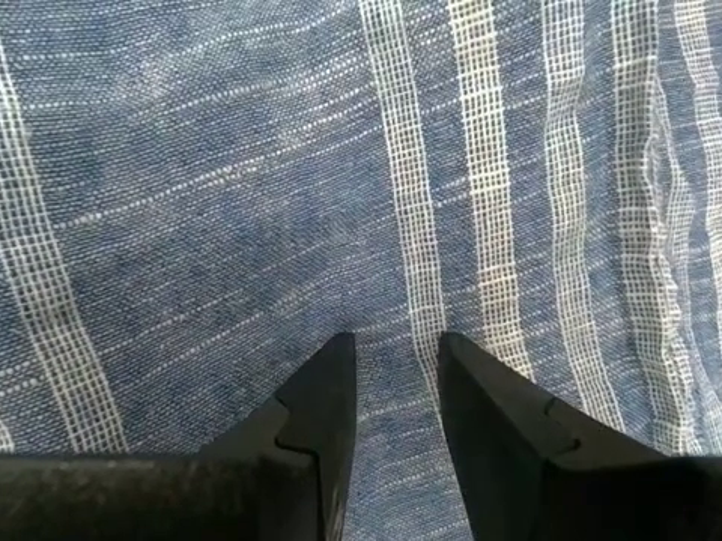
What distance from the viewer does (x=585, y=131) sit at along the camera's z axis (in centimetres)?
11.2

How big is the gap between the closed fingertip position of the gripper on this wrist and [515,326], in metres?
0.03

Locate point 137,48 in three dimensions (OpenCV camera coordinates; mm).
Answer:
(-42, -42, 90)

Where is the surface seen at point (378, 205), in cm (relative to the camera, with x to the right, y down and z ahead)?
(0.4, -1.4, 10.4)

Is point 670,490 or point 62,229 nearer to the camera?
point 670,490

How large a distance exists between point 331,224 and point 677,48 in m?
0.09

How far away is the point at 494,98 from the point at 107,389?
0.325 ft

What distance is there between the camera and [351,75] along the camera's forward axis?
9.9 cm

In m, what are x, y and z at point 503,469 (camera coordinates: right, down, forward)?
(0.020, 0.029, 0.071)

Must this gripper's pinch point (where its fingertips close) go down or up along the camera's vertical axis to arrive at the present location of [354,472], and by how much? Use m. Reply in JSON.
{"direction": "down", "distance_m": 0.026}

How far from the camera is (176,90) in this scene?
92 mm

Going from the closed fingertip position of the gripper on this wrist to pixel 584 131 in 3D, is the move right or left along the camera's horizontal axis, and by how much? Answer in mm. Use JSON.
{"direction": "right", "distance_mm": 43}

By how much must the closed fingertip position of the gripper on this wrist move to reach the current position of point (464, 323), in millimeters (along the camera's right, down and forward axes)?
(15, -7, 2)

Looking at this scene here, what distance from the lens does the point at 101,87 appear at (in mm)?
89

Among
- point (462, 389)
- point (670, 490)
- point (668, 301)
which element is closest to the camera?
point (670, 490)

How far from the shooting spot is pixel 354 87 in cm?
9.9

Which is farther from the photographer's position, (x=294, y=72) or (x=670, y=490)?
(x=294, y=72)

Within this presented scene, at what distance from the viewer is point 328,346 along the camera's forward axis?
9.4 centimetres

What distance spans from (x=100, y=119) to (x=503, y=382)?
8.5 cm

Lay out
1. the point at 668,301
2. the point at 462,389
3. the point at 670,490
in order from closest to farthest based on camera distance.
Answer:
1. the point at 670,490
2. the point at 462,389
3. the point at 668,301

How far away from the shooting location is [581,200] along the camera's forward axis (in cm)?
11.4

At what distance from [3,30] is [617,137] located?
0.13m

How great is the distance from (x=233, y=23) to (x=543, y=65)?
65 millimetres

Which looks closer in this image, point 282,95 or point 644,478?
point 644,478

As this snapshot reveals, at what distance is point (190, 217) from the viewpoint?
9.5 centimetres

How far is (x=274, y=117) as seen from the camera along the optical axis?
9.7cm

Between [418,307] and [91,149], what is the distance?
0.237ft
